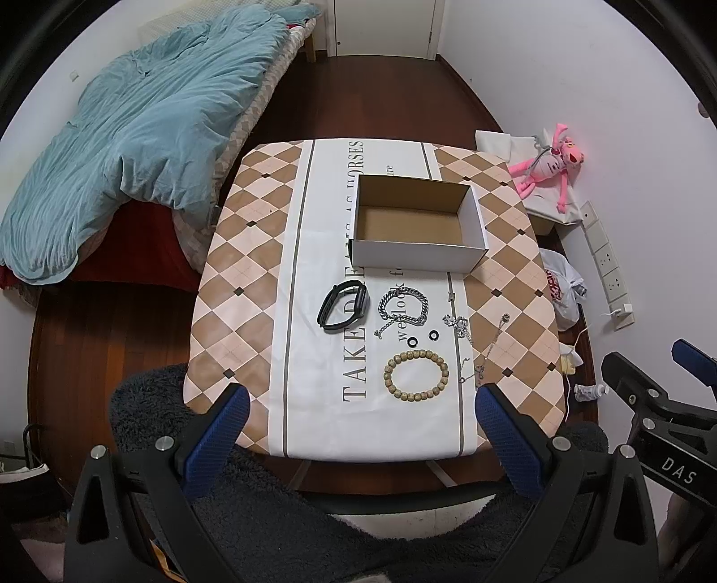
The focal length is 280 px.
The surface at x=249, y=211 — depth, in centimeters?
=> 42.7
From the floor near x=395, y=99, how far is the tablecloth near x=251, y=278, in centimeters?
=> 155.0
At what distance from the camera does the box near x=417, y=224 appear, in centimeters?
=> 41.8
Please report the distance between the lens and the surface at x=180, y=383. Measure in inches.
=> 12.8
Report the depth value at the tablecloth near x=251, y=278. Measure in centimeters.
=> 38.2
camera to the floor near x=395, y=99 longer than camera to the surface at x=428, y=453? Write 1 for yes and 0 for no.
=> 1
